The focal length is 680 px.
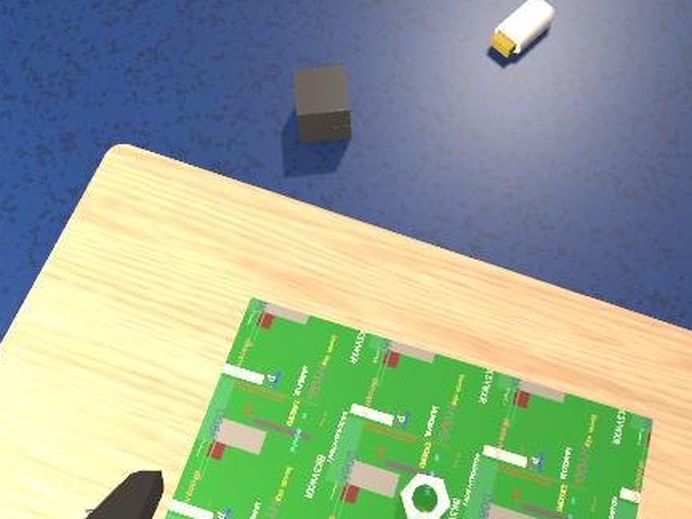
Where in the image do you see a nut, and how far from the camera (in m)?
[439,505], 0.292 m

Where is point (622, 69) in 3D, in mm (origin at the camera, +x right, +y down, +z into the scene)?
(166, -114, 399)

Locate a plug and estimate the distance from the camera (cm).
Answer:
(523, 26), 39.9 cm

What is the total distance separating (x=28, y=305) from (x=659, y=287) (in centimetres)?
33.3

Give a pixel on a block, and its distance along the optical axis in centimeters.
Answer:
[322,103], 36.6 centimeters

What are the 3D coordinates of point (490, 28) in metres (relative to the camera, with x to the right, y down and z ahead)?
(0.089, -0.142, 0.413)

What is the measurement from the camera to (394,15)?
16.49 inches

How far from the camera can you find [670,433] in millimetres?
325

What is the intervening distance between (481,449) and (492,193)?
0.143m

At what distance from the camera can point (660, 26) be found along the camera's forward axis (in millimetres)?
409

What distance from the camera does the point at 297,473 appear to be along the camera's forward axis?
1.015ft

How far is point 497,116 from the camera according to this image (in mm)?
392

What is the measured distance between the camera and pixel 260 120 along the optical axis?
39.7 cm

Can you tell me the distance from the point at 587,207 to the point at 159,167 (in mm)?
240

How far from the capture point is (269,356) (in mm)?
329

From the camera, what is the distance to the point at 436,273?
35.9cm
